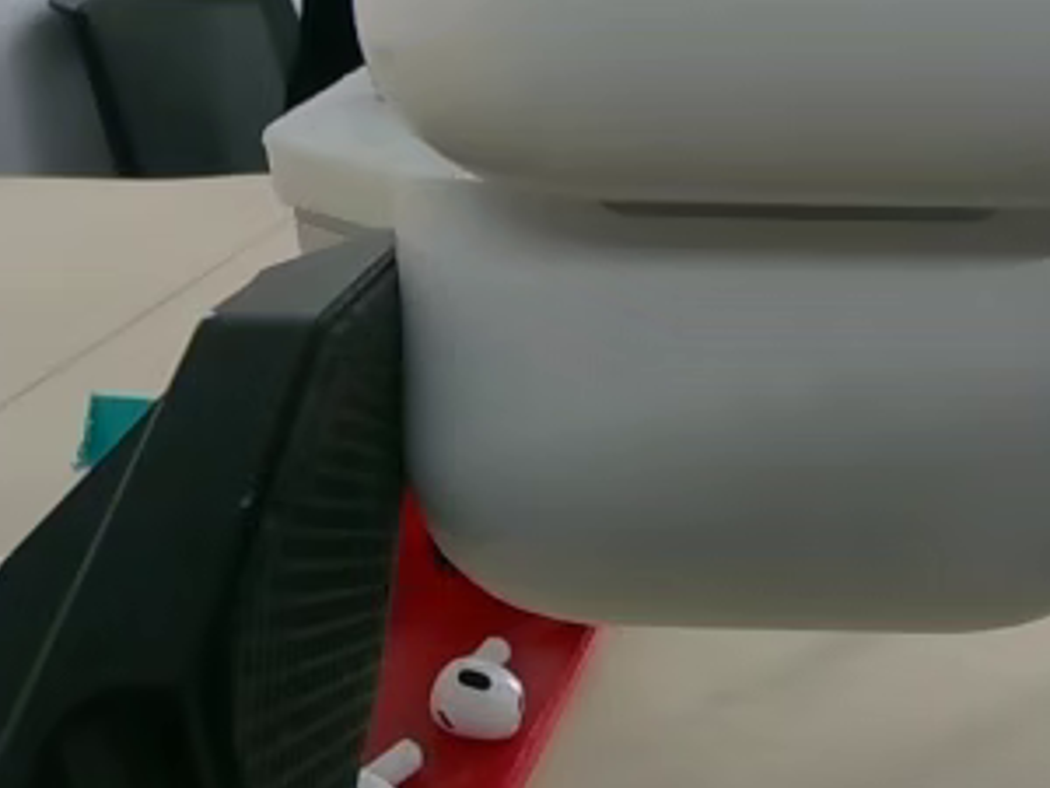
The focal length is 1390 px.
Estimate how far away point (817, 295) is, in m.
0.08
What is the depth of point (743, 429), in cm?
8.4
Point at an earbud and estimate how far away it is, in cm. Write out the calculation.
Position in the image: (474, 698)
Edge pixels: (431, 709), (518, 682)
Span in the image = √((518 − 431)² + (709 − 682)²) = 91 px
True span ≈ 1.9 cm
Depth = focal length × true span / span in the image = 1390 × 1.9 / 91 = 29.0 cm
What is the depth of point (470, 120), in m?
0.08
